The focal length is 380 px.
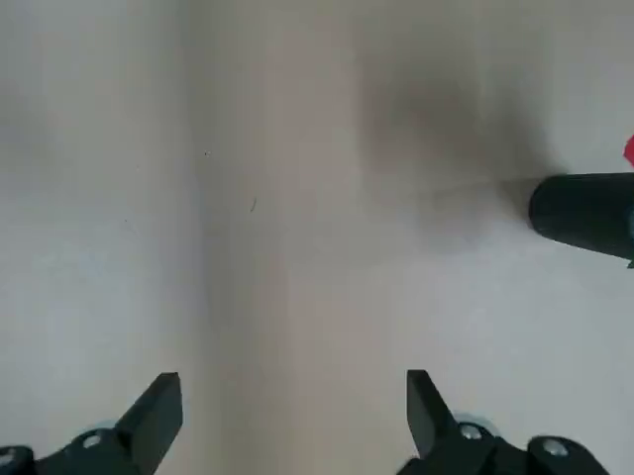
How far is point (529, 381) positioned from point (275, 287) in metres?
0.418

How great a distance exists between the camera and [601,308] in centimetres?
57.1

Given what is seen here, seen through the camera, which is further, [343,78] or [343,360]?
[343,360]

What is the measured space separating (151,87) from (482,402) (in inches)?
26.61

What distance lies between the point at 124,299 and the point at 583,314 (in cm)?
69.0

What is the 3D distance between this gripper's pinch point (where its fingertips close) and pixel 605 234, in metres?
0.388

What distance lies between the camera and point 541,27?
51.0 cm

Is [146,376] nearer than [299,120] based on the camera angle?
No

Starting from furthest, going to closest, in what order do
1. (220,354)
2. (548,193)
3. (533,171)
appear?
1. (220,354)
2. (533,171)
3. (548,193)

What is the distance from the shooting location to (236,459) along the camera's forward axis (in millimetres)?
610

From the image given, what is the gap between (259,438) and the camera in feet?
1.982

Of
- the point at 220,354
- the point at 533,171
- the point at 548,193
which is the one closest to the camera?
the point at 548,193

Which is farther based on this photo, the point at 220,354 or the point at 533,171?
the point at 220,354

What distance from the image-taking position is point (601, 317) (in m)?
0.573

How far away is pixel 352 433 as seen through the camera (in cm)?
60.3

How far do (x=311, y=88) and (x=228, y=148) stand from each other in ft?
0.465

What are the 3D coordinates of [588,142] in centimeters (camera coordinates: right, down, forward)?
(37.9, -13.5, 53.3)

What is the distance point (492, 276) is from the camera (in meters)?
0.564

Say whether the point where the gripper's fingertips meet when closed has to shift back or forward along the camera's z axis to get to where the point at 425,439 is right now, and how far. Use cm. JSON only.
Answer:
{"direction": "back", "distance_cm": 3.9}

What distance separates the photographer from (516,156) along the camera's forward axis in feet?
1.761

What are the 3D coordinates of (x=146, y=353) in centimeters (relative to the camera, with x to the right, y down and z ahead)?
(-26.3, 17.5, 58.3)

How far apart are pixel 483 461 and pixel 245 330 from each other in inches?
20.48

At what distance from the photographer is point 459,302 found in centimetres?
57.0

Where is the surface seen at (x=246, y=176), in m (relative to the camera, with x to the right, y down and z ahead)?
(-0.102, -0.089, 0.542)

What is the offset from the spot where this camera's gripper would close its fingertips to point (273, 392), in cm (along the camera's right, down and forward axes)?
(-6.0, 18.3, 43.7)

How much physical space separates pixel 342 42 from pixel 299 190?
0.681 ft

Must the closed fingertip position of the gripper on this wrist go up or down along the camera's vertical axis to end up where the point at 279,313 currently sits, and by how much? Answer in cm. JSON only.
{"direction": "down", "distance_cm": 5.6}
